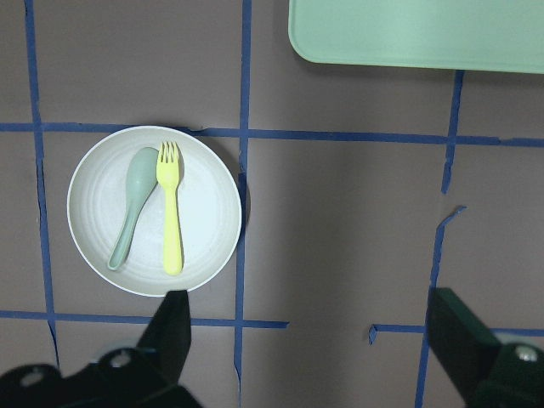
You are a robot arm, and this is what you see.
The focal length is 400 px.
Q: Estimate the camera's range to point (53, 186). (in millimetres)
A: Around 474 mm.
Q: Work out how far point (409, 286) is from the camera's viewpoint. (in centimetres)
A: Around 49.2 cm.
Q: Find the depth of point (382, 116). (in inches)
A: Around 17.8 in.
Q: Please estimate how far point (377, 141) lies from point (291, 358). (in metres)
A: Around 0.293 m.
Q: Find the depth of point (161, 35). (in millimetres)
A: Around 436 mm.
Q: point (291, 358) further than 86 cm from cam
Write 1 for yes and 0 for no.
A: 0
